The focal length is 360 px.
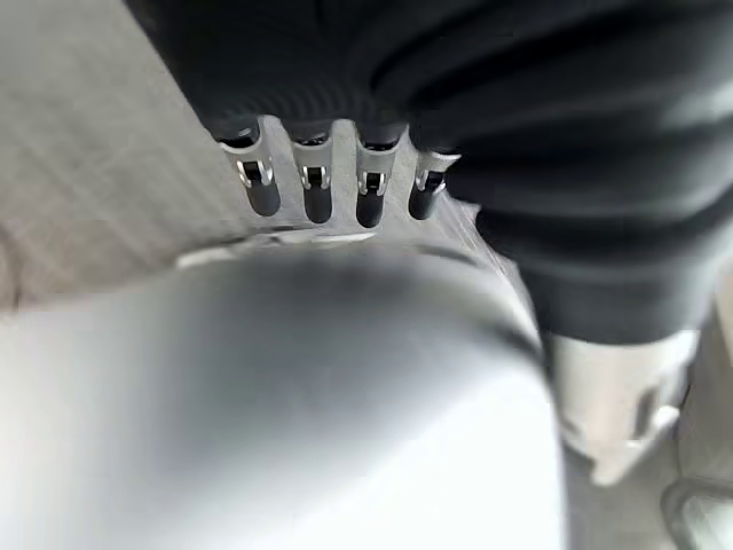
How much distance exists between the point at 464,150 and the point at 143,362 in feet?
0.368

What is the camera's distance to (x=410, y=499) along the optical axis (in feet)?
0.308

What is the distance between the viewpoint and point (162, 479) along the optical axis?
91 millimetres

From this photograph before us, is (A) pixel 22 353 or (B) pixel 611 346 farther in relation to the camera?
(A) pixel 22 353

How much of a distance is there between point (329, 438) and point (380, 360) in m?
0.029

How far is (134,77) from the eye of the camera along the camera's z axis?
507 millimetres

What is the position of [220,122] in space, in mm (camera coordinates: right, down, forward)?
(-39, -44, 91)

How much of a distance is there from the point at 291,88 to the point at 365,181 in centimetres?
9.0

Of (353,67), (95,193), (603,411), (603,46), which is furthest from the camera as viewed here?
(95,193)

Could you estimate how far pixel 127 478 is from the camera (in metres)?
0.092

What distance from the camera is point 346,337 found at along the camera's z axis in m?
0.121

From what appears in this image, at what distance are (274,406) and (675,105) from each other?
0.344 feet

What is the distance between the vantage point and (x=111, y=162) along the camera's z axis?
1.709 feet

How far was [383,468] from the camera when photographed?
96 mm

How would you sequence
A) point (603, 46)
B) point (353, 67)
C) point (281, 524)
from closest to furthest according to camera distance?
point (603, 46)
point (353, 67)
point (281, 524)

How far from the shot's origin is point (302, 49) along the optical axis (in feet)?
0.196

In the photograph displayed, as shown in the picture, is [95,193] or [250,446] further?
[95,193]

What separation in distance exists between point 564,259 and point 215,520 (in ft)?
0.314

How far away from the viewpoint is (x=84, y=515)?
0.086 m

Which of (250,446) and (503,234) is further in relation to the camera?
(250,446)

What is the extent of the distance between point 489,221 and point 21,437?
0.135 m

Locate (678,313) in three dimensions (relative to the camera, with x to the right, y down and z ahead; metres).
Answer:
(0.065, 0.004, 0.077)

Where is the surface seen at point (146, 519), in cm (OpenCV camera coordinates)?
(-5.4, 5.3, 8.5)
